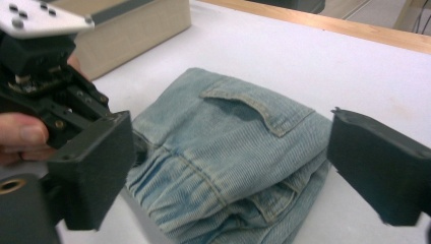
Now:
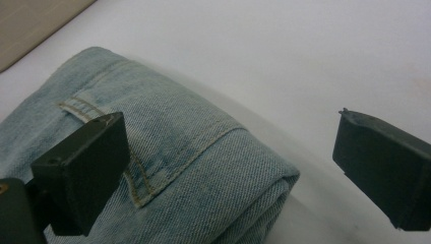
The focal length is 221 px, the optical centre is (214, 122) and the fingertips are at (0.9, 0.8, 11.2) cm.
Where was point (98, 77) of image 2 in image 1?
[218, 83]
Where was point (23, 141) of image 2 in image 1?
[173, 113]
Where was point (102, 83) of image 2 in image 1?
[225, 85]
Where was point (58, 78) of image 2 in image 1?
[190, 81]
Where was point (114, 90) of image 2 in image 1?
[240, 88]
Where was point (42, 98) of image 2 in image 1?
[182, 90]
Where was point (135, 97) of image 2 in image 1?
[257, 92]
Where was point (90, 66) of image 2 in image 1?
[210, 76]
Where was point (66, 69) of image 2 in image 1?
[191, 77]
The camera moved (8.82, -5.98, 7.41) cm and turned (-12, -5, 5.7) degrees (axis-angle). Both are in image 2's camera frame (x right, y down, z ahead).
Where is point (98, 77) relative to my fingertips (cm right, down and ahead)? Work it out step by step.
Match in image 1: (218, 83)
Lens distortion: small
With the camera's turn undone = (218, 83) rotated by (12, 5, -5.7) degrees = (232, 31)
Disparity in x = 232 - 98 = 134 px
Pixels from centre = 232 - 214 = 18 px
Depth = (focal length * move right - pixels from centre * move ahead) / disparity = (221 * 8.82 - 18 * 7.41) / 134 = (1949.22 - 133.38) / 134 = 1815.84 / 134 = 13.6 cm
Right of the camera = (x - centre x) * depth / focal length = (98 - 214) * 13.6 / 221 = -7.1 cm
Down from the camera = (y - centre y) * depth / focal length = (77 - 122) * 13.6 / 221 = -2.8 cm
From the fingertips = (right, down, depth) - fingertips = (-7.1, -2.8, 13.6) - (0.9, 0.8, 11.2) = (-8.0, -3.6, 2.4) cm
Between the fingers? no
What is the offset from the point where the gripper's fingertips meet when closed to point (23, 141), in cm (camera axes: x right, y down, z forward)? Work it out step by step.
Match in image 1: (173, 113)
Lens distortion: small
With the camera's turn undone = (173, 113) rotated by (12, 5, -5.7) degrees = (189, 69)
Disparity in x = 189 - 23 = 166 px
Pixels from centre = 189 - 214 = -25 px
Depth = (focal length * move right - pixels from centre * move ahead) / disparity = (221 * 8.82 - (-25) * 7.41) / 166 = (1949.22 - (-185.25)) / 166 = 2134.47 / 166 = 12.9 cm
Right of the camera: about -11.3 cm
Down from the camera: about 1.1 cm
From the fingertips = (right, down, depth) - fingertips = (-11.3, 1.1, 12.9) - (0.9, 0.8, 11.2) = (-12.2, 0.3, 1.7) cm
Between the fingers? no
